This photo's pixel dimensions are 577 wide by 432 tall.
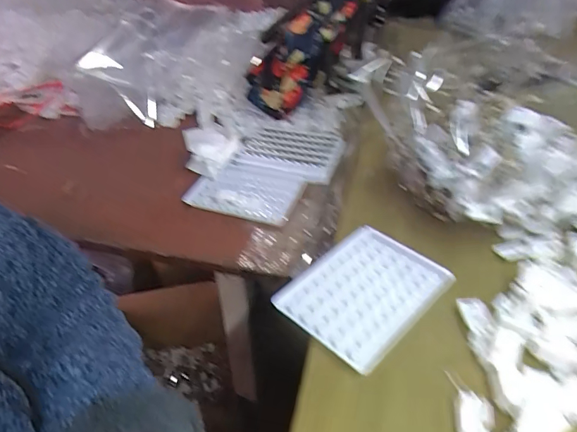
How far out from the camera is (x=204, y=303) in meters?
1.038

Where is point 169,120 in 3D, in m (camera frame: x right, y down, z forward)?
(-0.187, -0.149, 0.685)

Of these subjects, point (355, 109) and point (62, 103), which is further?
point (62, 103)

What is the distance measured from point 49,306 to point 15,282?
32mm

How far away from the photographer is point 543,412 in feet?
0.915

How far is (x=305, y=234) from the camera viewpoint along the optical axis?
19.11 inches

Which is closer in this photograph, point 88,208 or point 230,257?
point 230,257

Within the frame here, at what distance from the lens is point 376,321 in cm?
34.6

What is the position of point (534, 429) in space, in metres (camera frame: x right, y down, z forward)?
(0.151, 0.131, 0.268)

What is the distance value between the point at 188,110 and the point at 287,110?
0.576 feet

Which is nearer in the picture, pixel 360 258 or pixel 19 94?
pixel 360 258

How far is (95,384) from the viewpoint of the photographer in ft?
0.833

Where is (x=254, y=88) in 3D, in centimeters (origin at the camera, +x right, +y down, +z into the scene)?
(-5.1, -19.2, 65.4)

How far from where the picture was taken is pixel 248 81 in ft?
2.204

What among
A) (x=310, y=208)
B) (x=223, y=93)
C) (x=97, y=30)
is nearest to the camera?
(x=310, y=208)

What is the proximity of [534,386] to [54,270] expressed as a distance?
0.346 meters

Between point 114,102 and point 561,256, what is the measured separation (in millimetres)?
630

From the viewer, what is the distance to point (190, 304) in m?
1.044

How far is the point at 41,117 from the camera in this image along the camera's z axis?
74.1 centimetres

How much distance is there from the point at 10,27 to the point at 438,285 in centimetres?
95.4

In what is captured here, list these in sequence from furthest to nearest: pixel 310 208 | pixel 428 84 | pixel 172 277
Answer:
pixel 172 277 > pixel 310 208 > pixel 428 84

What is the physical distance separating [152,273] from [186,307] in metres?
0.120

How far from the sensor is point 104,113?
68.1cm
